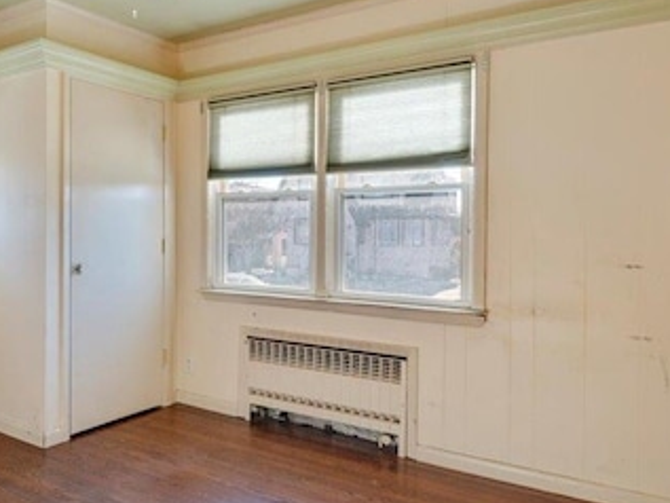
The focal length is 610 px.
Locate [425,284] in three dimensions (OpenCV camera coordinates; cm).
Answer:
(48, 18, 357)

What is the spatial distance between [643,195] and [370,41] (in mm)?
1618

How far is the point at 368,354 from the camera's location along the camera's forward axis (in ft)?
12.0

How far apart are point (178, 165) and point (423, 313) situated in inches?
79.8

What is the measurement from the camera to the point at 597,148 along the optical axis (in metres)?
3.10

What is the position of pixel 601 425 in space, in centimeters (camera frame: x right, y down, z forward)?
(119, 81, 312)

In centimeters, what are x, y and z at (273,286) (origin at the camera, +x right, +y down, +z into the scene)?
(-42, 23, 405)

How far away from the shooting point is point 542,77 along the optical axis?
3.22 m

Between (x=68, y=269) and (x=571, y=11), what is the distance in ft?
9.63

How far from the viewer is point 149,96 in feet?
13.2

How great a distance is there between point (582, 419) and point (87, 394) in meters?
2.70

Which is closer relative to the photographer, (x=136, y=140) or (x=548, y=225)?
(x=548, y=225)

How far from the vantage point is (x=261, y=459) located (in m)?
3.39

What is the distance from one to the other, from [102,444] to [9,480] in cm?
64

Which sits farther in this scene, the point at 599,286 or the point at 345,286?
the point at 345,286

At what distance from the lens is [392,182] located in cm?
366

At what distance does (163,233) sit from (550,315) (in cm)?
246

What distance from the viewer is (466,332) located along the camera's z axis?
11.2ft

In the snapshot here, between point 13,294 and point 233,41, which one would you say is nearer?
point 13,294

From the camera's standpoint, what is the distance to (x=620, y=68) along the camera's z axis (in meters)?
3.06

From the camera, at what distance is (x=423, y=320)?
3.50m
